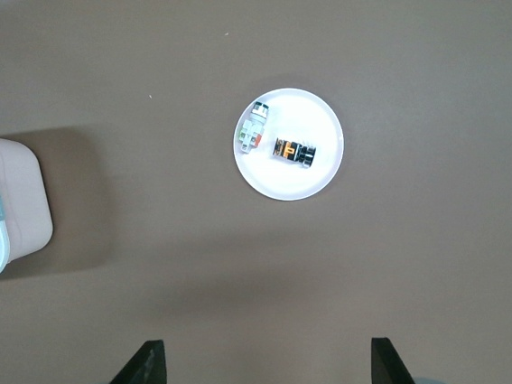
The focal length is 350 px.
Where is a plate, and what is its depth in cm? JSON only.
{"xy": [300, 117], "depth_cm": 59.0}
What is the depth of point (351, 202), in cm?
60.7
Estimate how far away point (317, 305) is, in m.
0.63
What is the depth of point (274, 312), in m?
0.64
